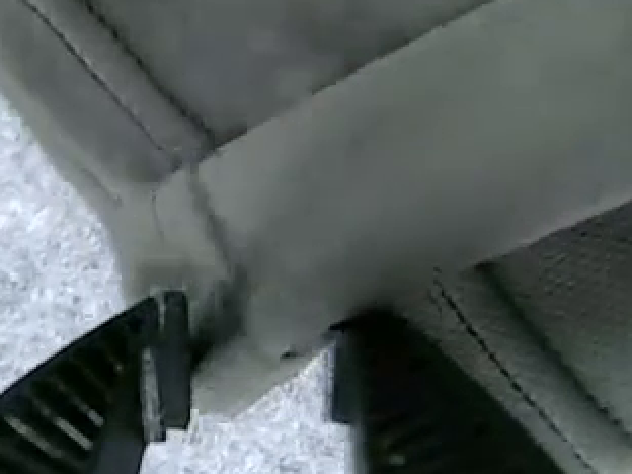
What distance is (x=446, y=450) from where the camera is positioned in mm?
100

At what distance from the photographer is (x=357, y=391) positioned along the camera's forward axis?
4.45 inches

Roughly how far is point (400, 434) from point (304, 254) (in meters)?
0.038

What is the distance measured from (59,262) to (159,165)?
3.4 cm

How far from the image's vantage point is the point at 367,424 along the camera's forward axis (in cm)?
10.5

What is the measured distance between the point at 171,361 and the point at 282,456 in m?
0.054

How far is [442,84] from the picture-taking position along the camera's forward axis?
12.7cm

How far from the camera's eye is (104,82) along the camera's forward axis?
130 millimetres

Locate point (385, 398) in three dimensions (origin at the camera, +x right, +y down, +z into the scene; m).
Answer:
(0.008, 0.019, 0.111)

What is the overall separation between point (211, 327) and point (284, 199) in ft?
0.074

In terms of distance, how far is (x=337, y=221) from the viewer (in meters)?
0.133

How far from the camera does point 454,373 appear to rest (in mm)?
116

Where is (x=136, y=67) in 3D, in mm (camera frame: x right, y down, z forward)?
(-26, -24, 131)

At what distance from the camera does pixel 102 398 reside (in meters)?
0.109

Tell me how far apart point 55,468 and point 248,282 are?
4.6 cm

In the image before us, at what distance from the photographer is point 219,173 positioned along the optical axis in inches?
5.23

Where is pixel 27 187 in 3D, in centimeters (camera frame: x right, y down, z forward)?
(-4.8, -0.8, 15.0)
